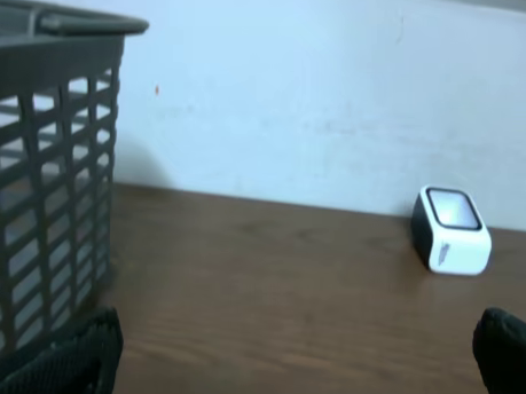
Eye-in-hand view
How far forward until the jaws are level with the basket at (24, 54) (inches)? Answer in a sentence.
Looking down the gripper's axis, the fingertips are behind the basket at (24, 54) by 5.1 in.
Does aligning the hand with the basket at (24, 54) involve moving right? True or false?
False
